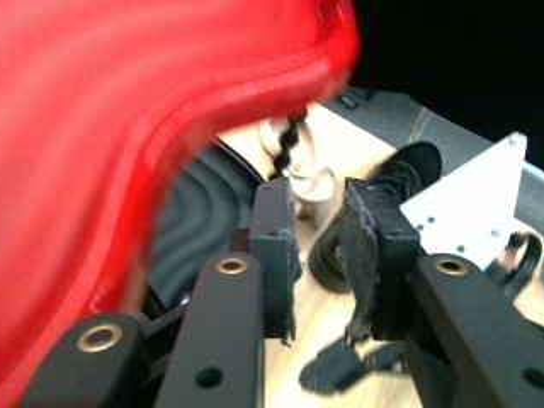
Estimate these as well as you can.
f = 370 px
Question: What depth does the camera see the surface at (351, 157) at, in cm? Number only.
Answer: 57.0

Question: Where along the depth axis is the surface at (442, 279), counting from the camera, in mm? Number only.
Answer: 67

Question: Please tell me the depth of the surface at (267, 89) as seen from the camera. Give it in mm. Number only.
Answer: 147

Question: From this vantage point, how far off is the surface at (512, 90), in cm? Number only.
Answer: 122.9

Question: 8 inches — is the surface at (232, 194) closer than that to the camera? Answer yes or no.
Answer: No.

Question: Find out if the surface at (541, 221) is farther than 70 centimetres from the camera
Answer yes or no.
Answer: Yes.

